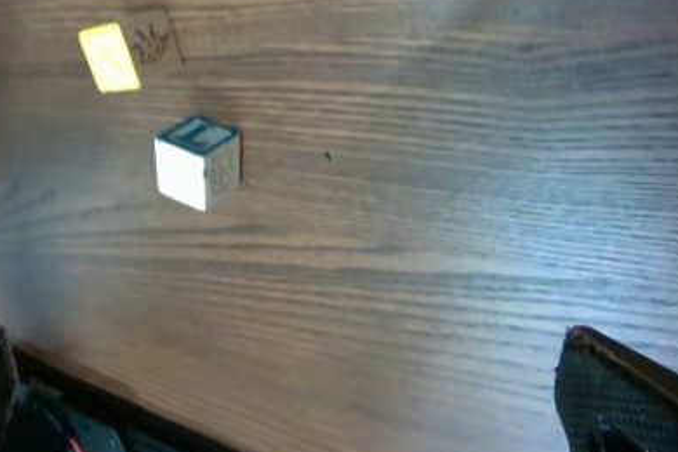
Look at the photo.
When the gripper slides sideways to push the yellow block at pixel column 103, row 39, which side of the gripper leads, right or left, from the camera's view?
Left.
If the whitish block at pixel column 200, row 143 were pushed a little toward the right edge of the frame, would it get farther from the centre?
No.
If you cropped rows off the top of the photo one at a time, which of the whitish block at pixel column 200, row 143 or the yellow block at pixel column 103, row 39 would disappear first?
The yellow block.
